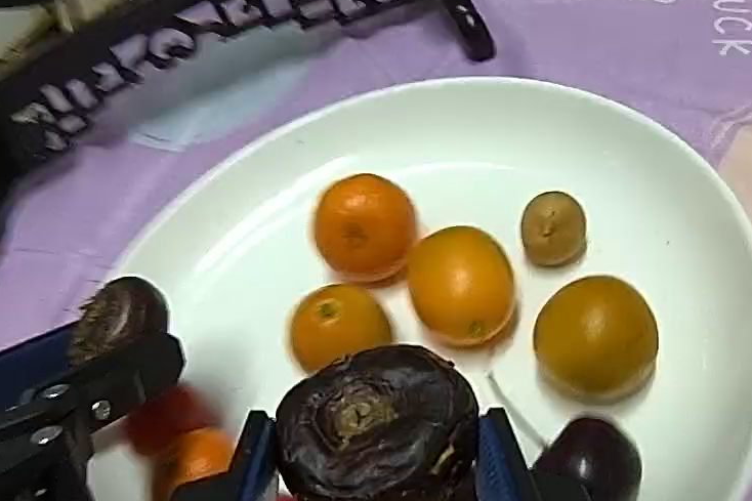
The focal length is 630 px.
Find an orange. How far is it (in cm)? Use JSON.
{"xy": [461, 281], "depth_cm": 19.7}
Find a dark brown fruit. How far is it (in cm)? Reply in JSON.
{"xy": [376, 439], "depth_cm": 11.3}
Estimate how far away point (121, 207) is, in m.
0.38
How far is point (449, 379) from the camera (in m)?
0.12
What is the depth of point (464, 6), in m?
0.35
